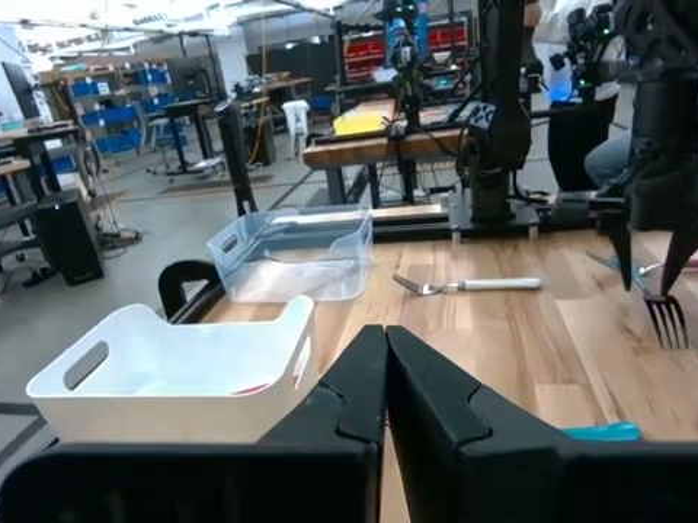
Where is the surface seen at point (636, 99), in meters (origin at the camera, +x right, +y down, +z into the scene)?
(0.252, -0.142, 0.413)

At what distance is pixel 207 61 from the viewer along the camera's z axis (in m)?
5.193

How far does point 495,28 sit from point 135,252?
3697mm

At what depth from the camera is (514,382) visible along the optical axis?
0.391 metres

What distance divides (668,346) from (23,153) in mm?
4196

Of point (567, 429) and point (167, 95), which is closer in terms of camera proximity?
point (567, 429)

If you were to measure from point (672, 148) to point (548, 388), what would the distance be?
0.740 feet

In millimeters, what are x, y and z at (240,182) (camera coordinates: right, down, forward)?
(-776, -566, 3369)

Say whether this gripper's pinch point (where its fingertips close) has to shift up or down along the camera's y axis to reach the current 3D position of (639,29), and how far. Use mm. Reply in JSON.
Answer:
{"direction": "up", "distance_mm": 215}

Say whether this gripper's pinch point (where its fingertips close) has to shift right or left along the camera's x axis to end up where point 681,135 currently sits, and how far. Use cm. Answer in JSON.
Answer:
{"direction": "right", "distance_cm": 26.5}

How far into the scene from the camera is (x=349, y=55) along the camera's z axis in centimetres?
332.8

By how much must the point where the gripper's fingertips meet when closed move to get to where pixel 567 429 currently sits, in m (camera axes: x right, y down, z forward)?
(0.147, 0.100, 0.225)

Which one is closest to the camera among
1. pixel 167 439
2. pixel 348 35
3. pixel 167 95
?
pixel 167 439

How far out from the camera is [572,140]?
184.4 centimetres

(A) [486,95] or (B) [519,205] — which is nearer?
(A) [486,95]

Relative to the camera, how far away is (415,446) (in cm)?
7.8

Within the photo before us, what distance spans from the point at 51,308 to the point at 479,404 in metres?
3.455

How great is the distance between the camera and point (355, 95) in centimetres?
291.9

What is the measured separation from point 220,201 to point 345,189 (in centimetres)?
328.7

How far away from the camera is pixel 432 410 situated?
0.068 meters

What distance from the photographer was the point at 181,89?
5.281m

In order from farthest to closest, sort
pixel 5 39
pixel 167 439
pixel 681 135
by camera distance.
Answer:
pixel 5 39, pixel 681 135, pixel 167 439

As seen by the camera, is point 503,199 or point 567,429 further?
point 503,199

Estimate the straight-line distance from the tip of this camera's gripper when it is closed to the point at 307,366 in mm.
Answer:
272

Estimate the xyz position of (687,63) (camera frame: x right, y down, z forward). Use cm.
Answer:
(26.6, -15.6, 37.0)

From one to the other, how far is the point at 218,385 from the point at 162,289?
0.263 meters

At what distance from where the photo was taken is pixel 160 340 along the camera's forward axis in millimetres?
452
